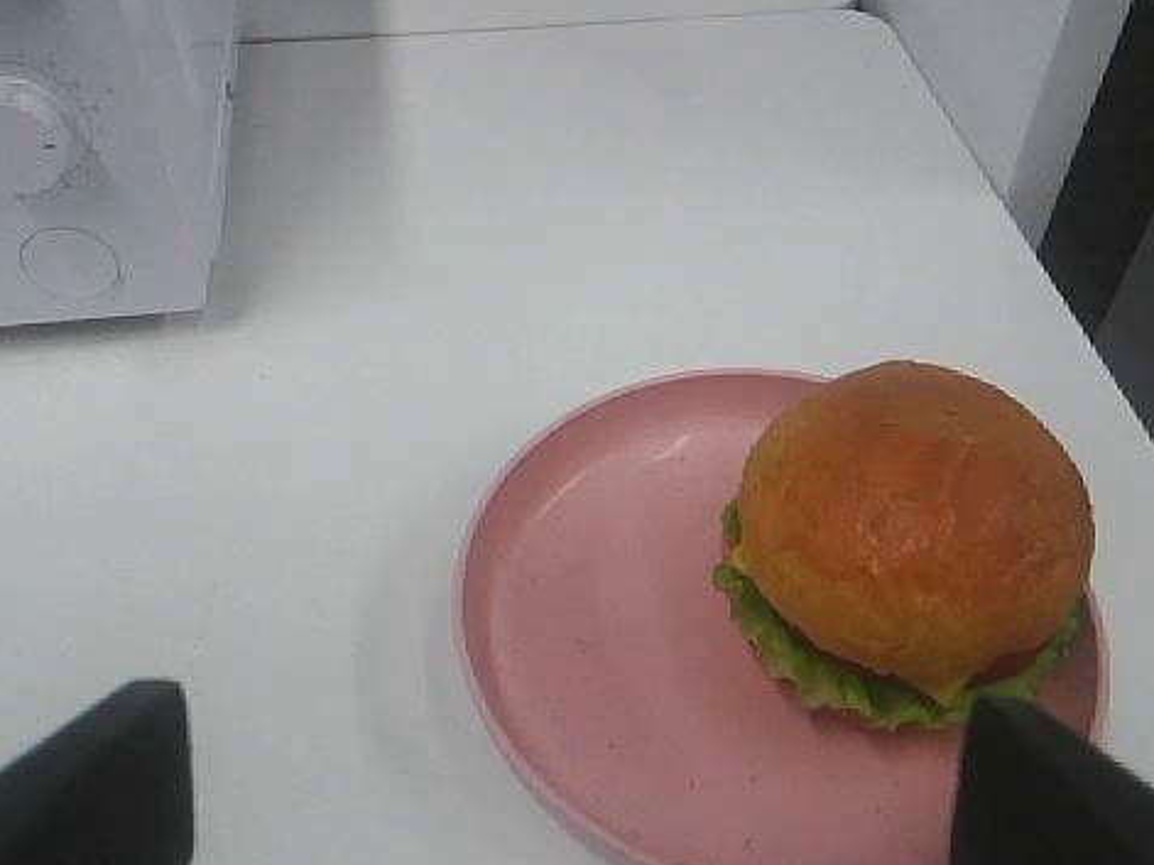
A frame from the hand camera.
Query: Farther one, the burger or the pink plate?
(a) the pink plate
(b) the burger
Result: (a) the pink plate
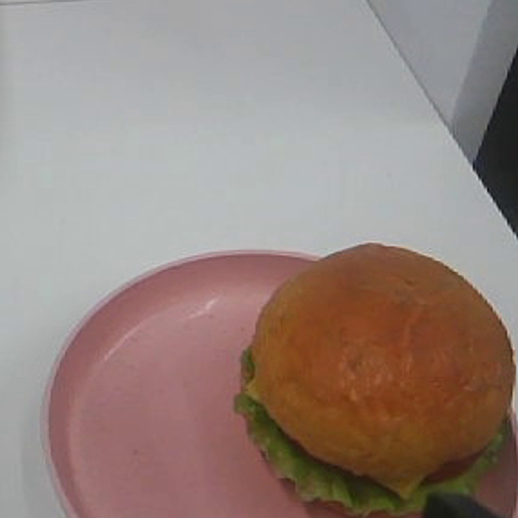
Query: Farther one, the burger or the pink plate?
(a) the burger
(b) the pink plate
Result: (b) the pink plate
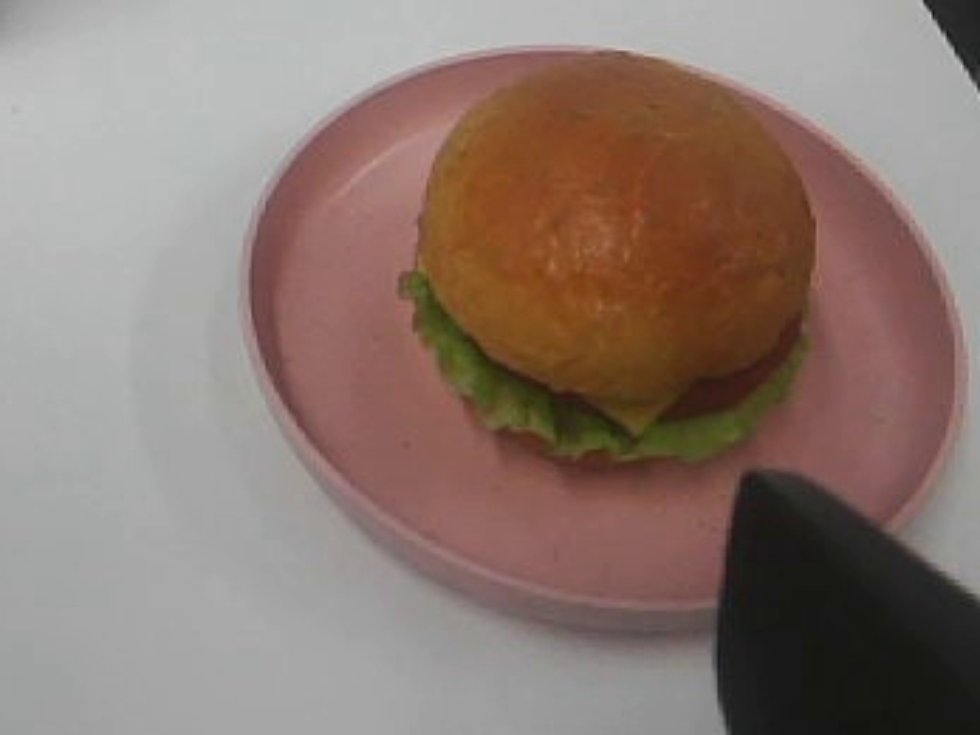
Query: Farther one, the burger or the pink plate?
(a) the pink plate
(b) the burger
Result: (a) the pink plate
